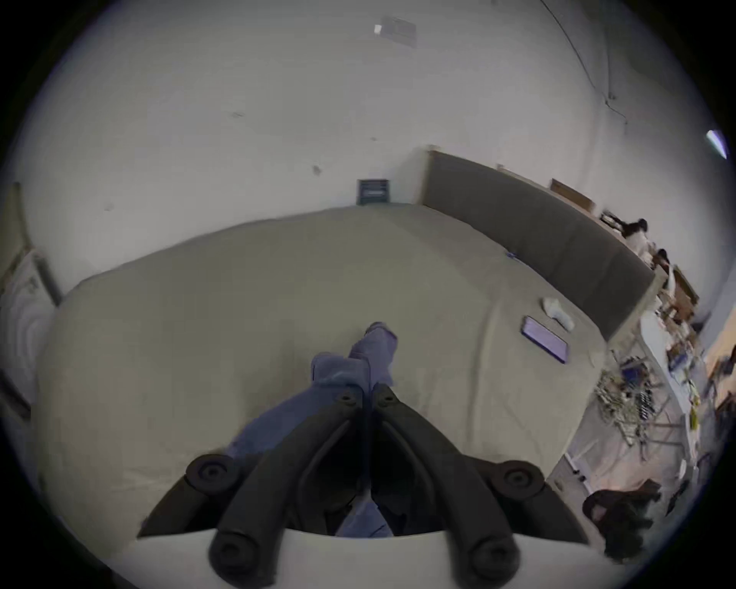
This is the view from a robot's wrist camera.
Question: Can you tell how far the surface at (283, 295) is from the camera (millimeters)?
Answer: 487 mm from the camera.

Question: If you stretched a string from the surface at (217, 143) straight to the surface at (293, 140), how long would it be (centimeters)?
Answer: Around 31.0 cm, point to point.

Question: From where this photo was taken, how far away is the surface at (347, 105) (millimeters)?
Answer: 707 mm.

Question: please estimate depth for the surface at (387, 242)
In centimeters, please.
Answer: The camera is 72.4 cm from the surface at (387, 242).

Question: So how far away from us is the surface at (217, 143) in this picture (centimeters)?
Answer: The depth is 56.3 cm.

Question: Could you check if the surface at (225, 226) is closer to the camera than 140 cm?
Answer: yes

